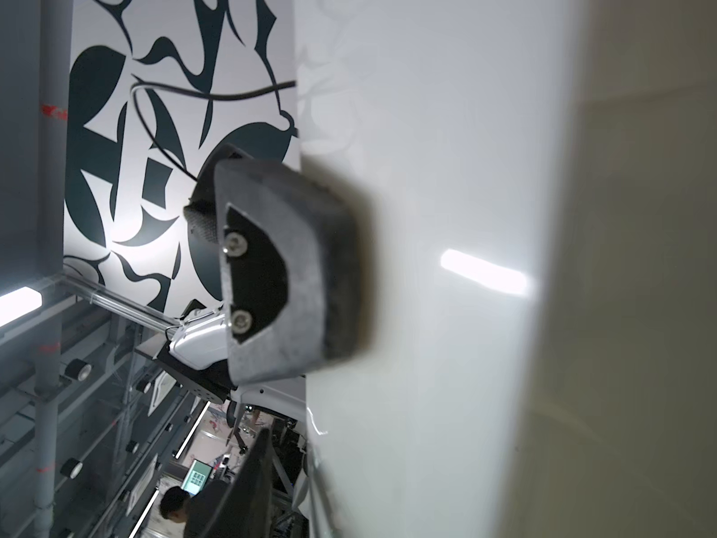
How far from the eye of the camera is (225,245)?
0.07 metres

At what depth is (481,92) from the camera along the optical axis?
0.04 meters

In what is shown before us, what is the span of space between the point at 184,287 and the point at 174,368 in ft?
1.18

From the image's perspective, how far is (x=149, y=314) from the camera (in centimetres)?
70.9

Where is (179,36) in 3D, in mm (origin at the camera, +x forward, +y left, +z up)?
(525, 333, 403)

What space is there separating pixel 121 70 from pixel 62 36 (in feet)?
0.42

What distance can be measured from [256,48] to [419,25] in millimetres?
637

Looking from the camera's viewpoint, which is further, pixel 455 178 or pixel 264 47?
pixel 264 47

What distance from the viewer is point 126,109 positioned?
0.56 meters

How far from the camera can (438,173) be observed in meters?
0.04

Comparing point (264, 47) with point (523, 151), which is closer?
point (523, 151)

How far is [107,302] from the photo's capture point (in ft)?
2.24

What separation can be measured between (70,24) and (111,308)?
560 mm

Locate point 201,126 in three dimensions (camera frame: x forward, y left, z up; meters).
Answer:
(0.575, 0.317, 0.268)

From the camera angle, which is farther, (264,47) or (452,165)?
(264,47)

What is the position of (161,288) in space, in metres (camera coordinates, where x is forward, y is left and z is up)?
(0.696, 0.490, -0.044)

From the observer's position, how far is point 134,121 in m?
0.57

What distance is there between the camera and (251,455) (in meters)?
0.06

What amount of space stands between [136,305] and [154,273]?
10.8 cm

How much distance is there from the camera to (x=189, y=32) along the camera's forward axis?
0.52m

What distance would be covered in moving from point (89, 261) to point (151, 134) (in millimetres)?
359
